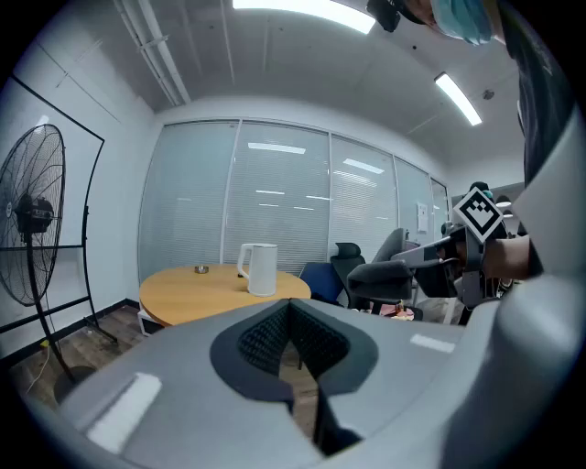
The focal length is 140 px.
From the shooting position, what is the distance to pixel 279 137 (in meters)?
1.410

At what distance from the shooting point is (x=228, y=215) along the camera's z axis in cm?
129.3

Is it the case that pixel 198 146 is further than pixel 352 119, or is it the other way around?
pixel 352 119

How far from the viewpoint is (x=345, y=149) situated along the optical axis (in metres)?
1.574

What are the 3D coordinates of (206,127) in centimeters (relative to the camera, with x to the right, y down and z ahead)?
(-101.1, -125.9, 125.8)

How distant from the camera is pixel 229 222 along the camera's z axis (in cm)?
129.3

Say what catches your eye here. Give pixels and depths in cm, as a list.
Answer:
- kettle [258, 268]: 64.1 cm

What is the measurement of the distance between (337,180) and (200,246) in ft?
5.434

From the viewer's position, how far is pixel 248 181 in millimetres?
1337

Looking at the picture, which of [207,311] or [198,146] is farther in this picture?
[198,146]

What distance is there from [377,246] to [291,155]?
1539 millimetres

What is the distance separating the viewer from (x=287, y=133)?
56.33 inches

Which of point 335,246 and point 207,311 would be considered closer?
point 207,311

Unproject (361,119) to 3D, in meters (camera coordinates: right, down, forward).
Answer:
(1.109, -1.803, 1.687)

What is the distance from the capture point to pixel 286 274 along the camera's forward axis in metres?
1.123

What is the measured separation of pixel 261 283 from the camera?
637 millimetres

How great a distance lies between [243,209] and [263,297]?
94.5 centimetres

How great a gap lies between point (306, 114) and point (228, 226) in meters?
1.734
